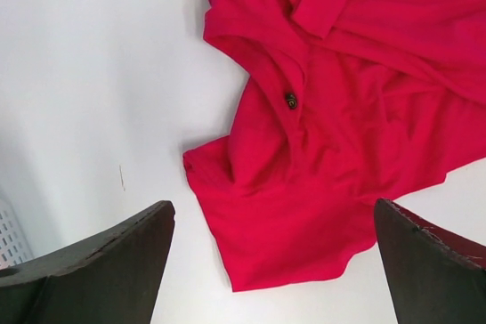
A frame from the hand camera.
Under 50 cm from my fingertips to the crimson-red soft cloth t-shirt seen at (397, 69)? (yes/no) Answer: Yes.
